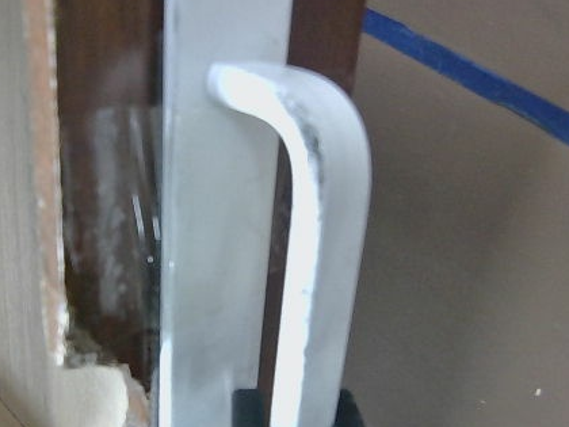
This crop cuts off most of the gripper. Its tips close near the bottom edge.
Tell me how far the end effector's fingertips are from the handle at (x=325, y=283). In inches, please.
2.3 inches.
